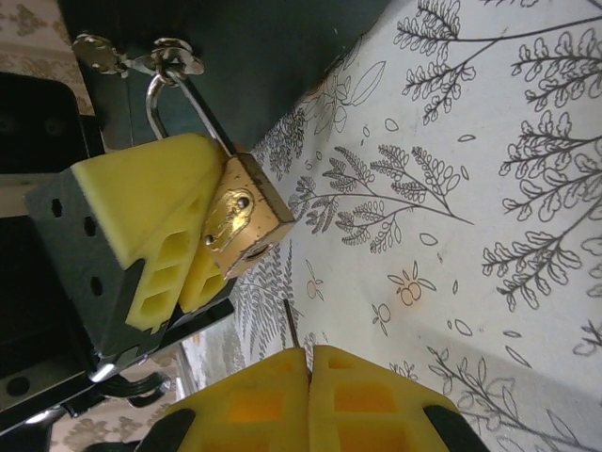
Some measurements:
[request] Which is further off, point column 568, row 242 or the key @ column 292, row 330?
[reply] The key @ column 292, row 330
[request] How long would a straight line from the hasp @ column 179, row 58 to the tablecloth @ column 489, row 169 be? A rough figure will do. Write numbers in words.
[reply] Ten centimetres
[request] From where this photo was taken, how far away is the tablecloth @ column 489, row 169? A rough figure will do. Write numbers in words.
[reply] Eight centimetres
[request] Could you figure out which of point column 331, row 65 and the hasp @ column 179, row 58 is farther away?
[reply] Point column 331, row 65
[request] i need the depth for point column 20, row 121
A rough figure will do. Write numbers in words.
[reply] Fifteen centimetres
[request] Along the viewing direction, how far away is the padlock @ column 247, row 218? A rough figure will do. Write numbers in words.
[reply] Ten centimetres
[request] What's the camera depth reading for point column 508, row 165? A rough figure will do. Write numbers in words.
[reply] Eight centimetres
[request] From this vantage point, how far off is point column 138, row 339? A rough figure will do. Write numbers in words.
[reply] Twelve centimetres
